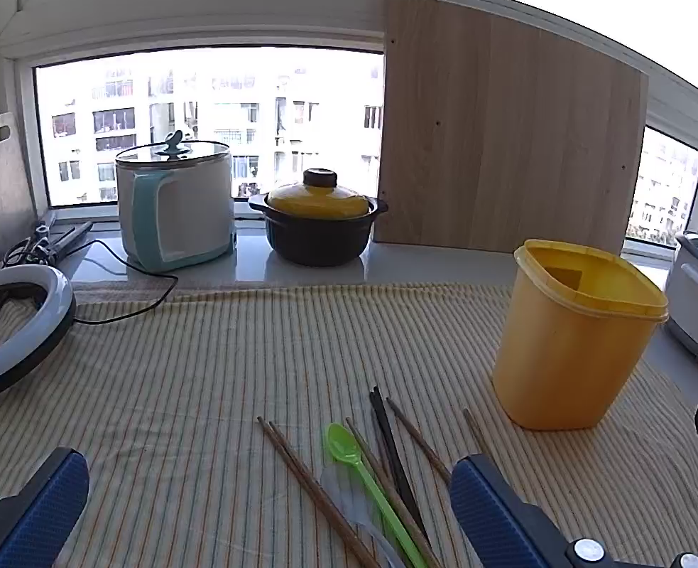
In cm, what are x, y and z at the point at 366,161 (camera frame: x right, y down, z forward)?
(3.6, -22.3, 78.0)

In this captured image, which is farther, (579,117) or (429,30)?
(579,117)

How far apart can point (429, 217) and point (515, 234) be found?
17.5cm

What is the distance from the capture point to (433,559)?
22.6 centimetres

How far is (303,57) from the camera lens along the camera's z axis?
677 millimetres

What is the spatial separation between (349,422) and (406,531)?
0.11 m

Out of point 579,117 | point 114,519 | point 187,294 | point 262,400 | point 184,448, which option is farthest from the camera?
point 579,117

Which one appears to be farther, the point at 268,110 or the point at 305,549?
the point at 268,110

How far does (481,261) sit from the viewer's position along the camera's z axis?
0.71m

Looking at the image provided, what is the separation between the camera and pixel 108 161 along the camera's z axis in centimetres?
69.1

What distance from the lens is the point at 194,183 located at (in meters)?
0.52

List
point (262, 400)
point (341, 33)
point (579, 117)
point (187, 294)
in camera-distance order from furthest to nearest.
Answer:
point (579, 117)
point (341, 33)
point (187, 294)
point (262, 400)

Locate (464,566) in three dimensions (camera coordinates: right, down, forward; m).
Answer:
(0.086, 0.180, 0.240)

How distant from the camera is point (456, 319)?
521 mm

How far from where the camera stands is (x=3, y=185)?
0.54 metres

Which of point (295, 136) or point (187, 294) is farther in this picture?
point (295, 136)

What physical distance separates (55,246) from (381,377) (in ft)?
1.63

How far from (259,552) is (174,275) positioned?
406mm

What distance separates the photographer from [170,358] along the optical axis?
389 mm

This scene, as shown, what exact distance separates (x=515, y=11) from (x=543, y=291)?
0.64 metres

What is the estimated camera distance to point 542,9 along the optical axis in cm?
68.3

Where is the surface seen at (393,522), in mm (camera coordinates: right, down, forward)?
(34, 151, 252)

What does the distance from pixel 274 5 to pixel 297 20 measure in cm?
4.3
